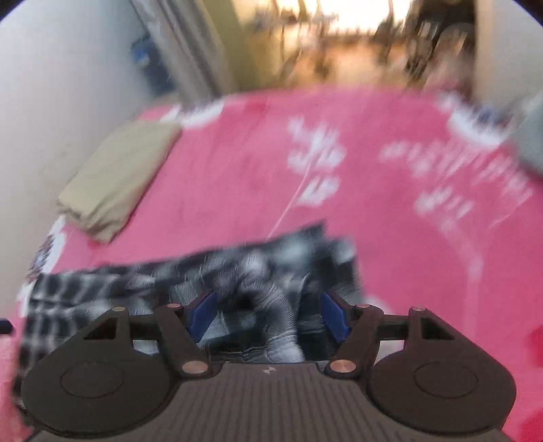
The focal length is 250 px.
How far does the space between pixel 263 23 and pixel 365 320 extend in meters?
1.84

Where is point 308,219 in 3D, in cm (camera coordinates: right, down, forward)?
(3.6, -1.5, 24.6)

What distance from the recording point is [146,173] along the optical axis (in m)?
0.37

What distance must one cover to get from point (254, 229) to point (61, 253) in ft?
1.24

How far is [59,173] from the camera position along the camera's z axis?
860 mm

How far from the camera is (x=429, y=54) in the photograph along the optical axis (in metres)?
1.03

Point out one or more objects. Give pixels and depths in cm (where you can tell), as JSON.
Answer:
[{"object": "tan cloth", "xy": [119, 177], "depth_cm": 35.3}, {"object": "pink blanket", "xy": [390, 238], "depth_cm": 21.2}, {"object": "plaid shirt", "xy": [238, 279]}]

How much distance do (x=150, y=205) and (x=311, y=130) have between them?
25.3 centimetres

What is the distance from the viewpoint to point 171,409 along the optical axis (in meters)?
0.04

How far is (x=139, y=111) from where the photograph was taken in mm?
1200

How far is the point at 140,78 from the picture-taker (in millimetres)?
1076

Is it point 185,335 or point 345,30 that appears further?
point 345,30

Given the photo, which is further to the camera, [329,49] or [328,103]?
[329,49]

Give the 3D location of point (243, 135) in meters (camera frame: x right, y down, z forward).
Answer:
(-0.044, -0.154, 0.368)

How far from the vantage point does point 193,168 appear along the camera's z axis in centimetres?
35.5

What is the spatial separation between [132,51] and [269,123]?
46.12 inches

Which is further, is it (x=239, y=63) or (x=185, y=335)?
(x=239, y=63)

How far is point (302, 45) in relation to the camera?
1941 millimetres
